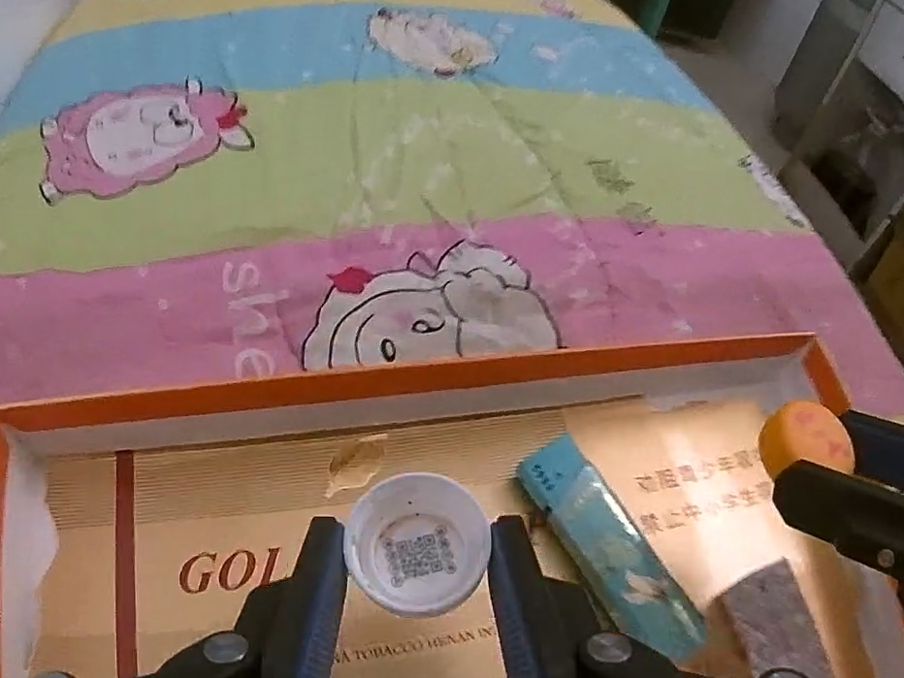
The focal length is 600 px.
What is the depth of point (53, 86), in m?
0.292
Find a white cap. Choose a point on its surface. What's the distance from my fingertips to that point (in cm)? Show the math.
Where the fingertips would meet: at (417, 534), depth ≈ 13.1 cm
White cap: at (418, 535), depth ≈ 12.7 cm
Forward = object depth - fingertip depth = 12.7 - 13.1 = -0.4 cm
Right of the fingertips ≈ 0.0 cm
Down from the fingertips ≈ -0.1 cm
Total distance = sqrt(forward^2 + right^2 + down^2) = sqrt((-0.4)^2 + 0.0^2 + (-0.1)^2) = 0.4 cm
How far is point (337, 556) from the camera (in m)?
0.106
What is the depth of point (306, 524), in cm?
17.0
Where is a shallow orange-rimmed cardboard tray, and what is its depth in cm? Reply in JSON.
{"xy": [203, 483], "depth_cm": 17.2}
